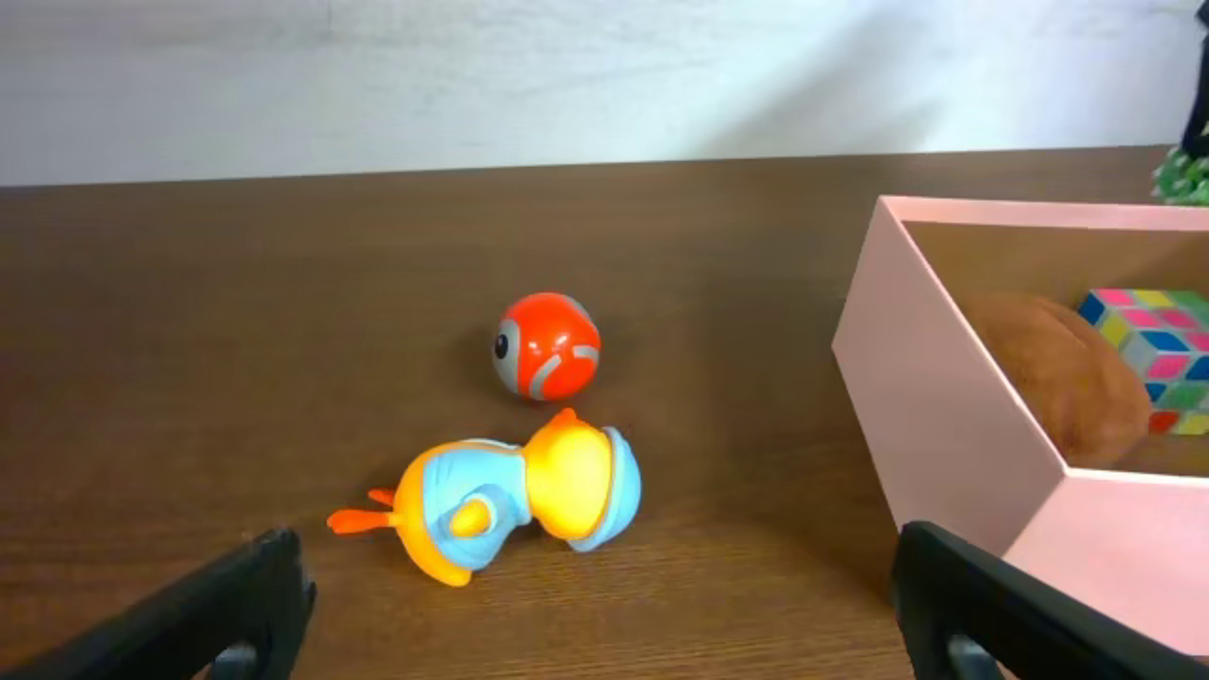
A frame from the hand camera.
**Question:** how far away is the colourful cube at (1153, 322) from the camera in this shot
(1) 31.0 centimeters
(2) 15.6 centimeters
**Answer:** 1

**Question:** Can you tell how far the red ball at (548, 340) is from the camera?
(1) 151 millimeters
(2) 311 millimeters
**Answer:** 2

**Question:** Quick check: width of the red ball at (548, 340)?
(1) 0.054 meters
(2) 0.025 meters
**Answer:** 1

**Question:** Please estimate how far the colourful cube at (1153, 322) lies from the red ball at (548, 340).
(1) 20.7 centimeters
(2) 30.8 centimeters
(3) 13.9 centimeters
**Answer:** 2

